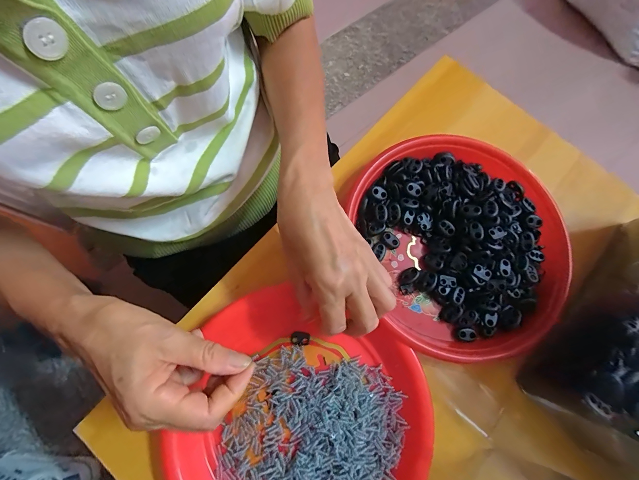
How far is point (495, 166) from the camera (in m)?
0.294
